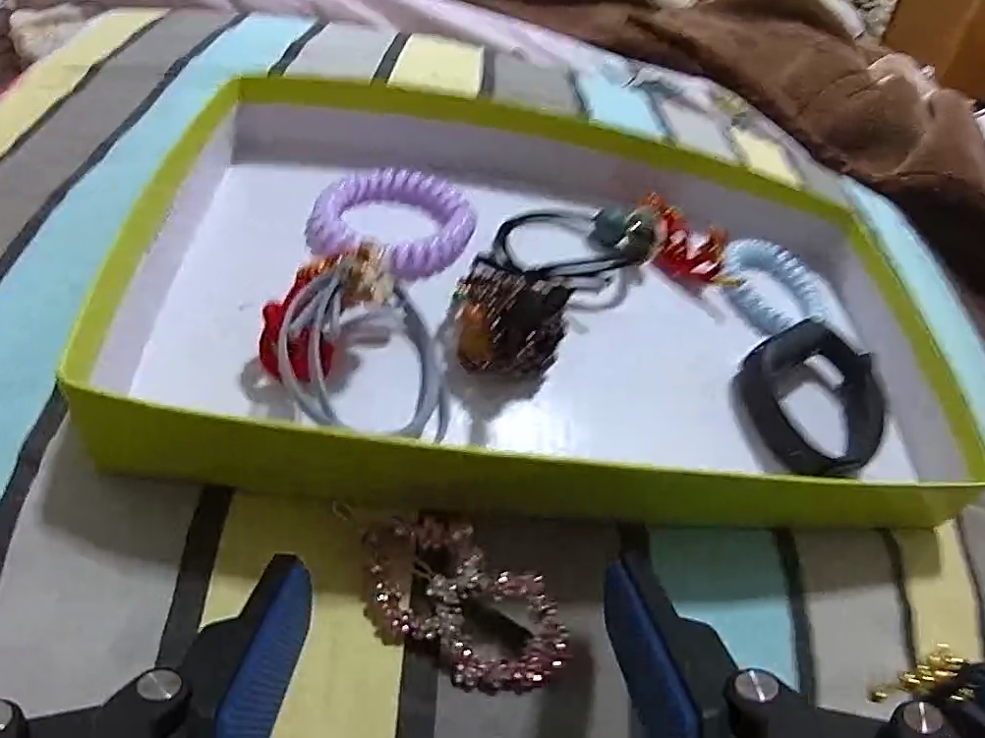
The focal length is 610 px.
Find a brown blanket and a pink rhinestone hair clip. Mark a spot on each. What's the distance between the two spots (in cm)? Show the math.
Brown blanket: at (766, 41), depth ≈ 53.5 cm
Pink rhinestone hair clip: at (438, 623), depth ≈ 12.5 cm
Difference across the image ≈ 59.6 cm
Depth difference = 53.5 − 12.5 = 41.0 cm
Total distance = √(difference across the image² + depth difference²) = √(59.6² + 41.0²) = 72.3 cm
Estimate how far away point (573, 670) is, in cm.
12.4
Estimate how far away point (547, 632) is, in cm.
12.8
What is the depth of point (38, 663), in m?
0.10
